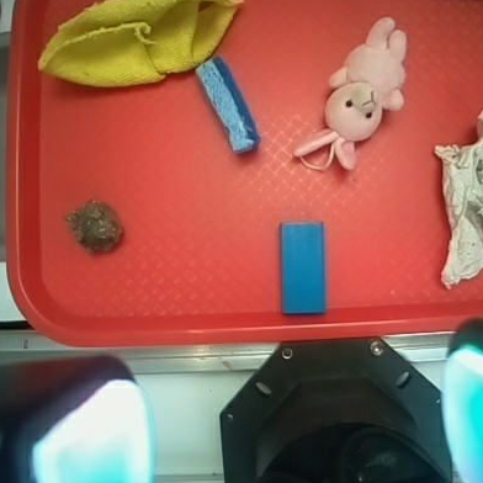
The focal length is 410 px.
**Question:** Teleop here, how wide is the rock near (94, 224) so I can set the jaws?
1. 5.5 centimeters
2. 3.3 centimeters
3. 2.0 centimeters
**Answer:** 2

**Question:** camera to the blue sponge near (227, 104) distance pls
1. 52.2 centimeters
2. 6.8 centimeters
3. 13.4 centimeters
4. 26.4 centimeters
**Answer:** 4

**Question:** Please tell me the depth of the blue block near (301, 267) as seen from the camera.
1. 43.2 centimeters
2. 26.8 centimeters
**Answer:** 2

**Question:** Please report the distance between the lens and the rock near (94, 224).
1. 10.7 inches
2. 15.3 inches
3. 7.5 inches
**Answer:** 1

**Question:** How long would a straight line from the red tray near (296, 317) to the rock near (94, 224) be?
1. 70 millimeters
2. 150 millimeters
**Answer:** 2

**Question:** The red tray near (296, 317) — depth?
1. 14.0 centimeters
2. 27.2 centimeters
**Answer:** 2

